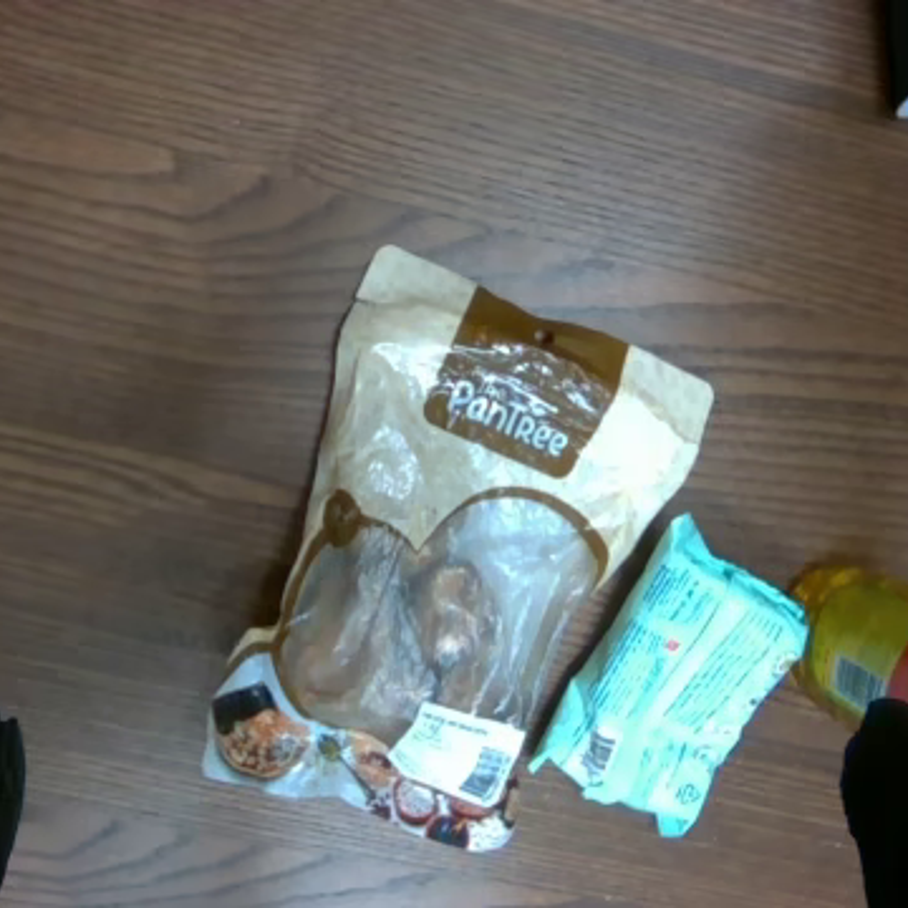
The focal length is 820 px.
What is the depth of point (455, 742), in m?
0.323
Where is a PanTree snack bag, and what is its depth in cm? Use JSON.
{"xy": [515, 430], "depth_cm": 33.2}
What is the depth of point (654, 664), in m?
0.339
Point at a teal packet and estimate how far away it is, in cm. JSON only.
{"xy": [699, 646], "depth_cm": 33.6}
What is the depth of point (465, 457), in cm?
33.1
